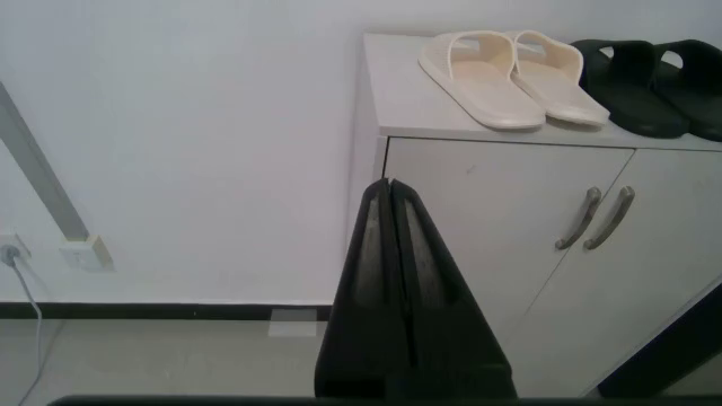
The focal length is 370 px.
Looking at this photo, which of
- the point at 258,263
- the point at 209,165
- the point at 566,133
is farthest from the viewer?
the point at 258,263

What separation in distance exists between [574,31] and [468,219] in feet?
1.35

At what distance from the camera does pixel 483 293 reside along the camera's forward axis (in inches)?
20.22

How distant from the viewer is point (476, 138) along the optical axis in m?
0.35

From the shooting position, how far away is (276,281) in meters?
0.91

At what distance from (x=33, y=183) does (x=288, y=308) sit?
23.64 inches

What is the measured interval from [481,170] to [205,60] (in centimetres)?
45.5

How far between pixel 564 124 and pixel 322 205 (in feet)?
1.61

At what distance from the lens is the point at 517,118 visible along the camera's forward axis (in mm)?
333

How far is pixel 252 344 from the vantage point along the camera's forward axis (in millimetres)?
950

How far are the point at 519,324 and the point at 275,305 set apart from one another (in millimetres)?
615

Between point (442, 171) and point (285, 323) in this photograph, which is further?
point (285, 323)

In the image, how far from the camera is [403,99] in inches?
14.53

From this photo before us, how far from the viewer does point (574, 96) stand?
368 millimetres

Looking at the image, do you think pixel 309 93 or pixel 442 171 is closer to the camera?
pixel 442 171

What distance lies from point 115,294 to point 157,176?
41.2cm

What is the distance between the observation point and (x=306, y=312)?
0.99 m

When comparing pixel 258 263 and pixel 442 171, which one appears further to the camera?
pixel 258 263

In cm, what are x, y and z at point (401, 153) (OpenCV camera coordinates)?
(4.0, -5.0, 34.9)

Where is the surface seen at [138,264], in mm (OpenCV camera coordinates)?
(-505, 133, 841)

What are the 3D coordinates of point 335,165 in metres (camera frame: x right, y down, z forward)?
(-0.043, -0.079, 0.697)

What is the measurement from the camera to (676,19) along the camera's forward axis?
1.926 feet

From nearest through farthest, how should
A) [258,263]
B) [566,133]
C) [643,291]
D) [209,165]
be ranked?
[566,133] → [643,291] → [209,165] → [258,263]
